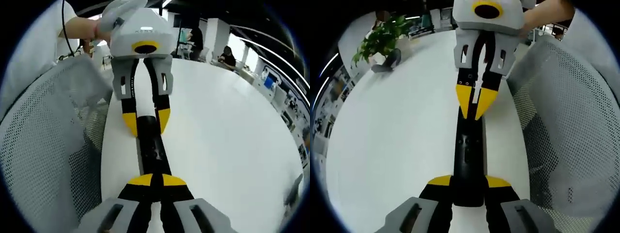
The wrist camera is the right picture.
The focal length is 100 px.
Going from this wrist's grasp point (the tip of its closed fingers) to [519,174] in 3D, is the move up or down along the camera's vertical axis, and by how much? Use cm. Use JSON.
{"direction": "down", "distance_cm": 2.0}

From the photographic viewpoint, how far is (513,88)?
23.2 cm

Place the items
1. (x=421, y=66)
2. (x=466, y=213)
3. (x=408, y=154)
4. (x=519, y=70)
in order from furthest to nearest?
(x=421, y=66) > (x=519, y=70) > (x=408, y=154) > (x=466, y=213)

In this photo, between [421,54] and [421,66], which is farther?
[421,54]

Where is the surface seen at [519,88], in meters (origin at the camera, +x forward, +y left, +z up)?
(0.218, -0.118, 0.088)

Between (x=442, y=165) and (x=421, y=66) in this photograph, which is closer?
(x=442, y=165)

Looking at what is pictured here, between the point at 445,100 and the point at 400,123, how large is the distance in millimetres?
106

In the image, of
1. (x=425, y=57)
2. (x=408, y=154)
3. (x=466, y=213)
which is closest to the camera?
(x=466, y=213)

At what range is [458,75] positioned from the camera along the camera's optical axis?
0.123 m

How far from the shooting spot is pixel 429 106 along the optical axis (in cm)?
18.9

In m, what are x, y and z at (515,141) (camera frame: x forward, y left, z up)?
(0.149, -0.070, -0.026)

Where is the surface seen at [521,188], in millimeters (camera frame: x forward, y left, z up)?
(112, -72, -90)

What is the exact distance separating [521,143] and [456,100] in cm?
14.0

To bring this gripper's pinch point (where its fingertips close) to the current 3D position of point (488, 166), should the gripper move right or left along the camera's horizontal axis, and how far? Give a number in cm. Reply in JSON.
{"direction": "right", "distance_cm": 2.8}

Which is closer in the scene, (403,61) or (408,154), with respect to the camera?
(408,154)

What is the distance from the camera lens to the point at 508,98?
19.3cm

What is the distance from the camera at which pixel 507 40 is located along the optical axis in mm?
91

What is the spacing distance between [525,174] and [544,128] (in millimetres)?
110

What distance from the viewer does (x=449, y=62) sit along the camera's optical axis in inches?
11.11

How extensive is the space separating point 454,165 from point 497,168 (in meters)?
0.059

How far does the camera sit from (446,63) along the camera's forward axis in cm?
27.9

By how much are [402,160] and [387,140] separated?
0.062m

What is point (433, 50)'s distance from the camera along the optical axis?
383 millimetres

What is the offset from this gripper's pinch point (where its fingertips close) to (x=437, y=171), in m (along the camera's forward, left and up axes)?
(0.005, 0.044, -0.015)

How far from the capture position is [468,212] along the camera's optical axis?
10.0 cm

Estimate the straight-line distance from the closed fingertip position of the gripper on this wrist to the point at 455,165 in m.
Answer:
0.017

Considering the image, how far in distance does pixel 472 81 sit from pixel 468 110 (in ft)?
0.137
